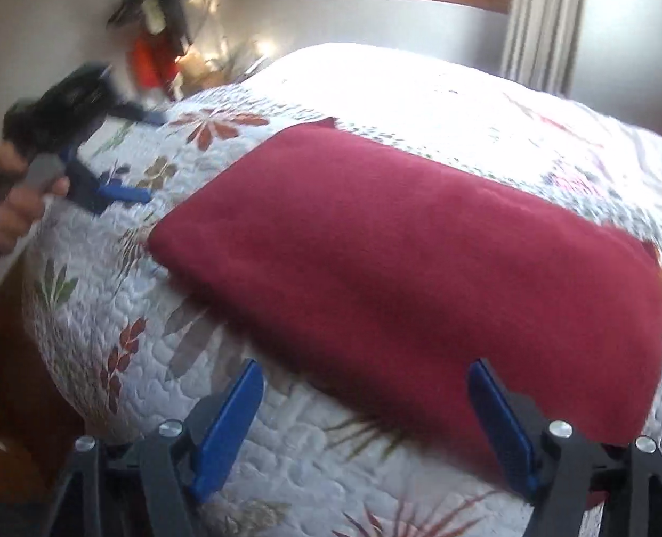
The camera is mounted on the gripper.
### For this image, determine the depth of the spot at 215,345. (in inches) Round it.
9 in.

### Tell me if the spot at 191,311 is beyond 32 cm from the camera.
No.

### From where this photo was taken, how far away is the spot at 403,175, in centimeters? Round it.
29 cm.

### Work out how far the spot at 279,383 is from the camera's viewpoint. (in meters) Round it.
0.21 m.

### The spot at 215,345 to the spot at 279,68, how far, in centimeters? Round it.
135 cm.

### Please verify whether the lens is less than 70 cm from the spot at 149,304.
Yes.

